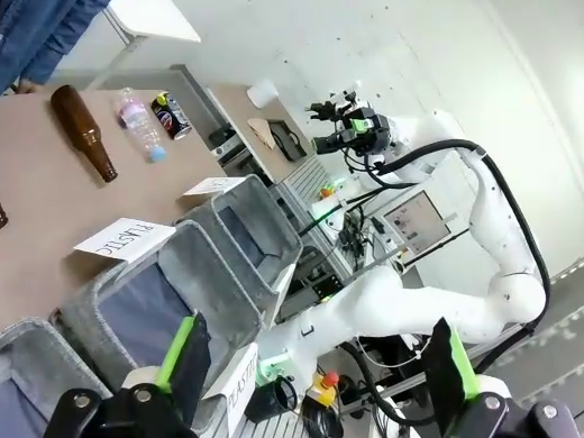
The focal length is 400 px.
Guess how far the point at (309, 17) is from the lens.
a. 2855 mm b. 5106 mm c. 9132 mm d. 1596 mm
a. 2855 mm
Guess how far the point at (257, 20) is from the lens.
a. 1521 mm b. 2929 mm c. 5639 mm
b. 2929 mm
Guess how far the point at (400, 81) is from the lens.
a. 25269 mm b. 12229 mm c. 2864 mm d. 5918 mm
c. 2864 mm
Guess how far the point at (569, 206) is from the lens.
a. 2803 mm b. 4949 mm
a. 2803 mm
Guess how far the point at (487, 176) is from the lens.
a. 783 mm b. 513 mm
a. 783 mm
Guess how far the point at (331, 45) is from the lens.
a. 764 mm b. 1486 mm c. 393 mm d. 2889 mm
d. 2889 mm
